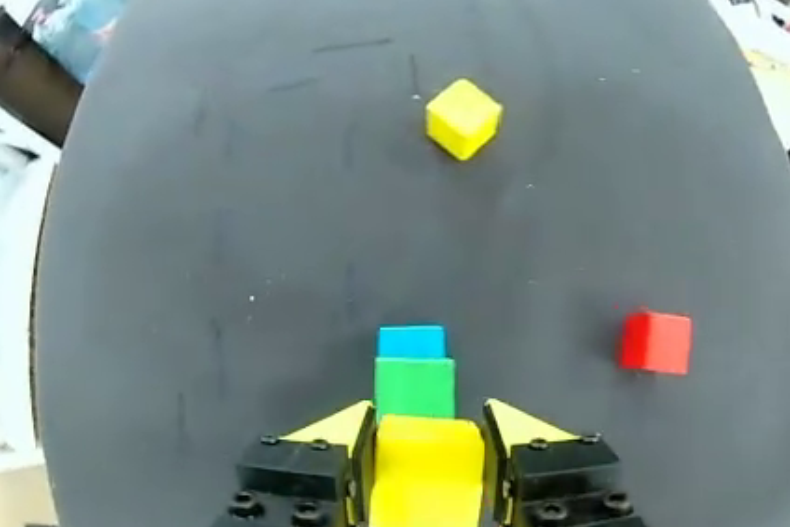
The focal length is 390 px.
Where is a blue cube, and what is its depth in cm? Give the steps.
Position in the image: (420, 341)
Opposite edges: (379, 342), (444, 342)
Size in the image = 444 - 379 = 65 px
Real size ≈ 3.1 cm
Distance from the camera = focal length * real size / size in the image = 390 * 3.1 / 65 = 18.6 cm
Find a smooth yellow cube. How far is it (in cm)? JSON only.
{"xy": [429, 472], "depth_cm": 9.4}
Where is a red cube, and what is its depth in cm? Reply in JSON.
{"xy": [656, 343], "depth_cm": 18.1}
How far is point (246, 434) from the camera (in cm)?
19.8
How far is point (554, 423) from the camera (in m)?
0.200
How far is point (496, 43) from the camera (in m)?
0.260
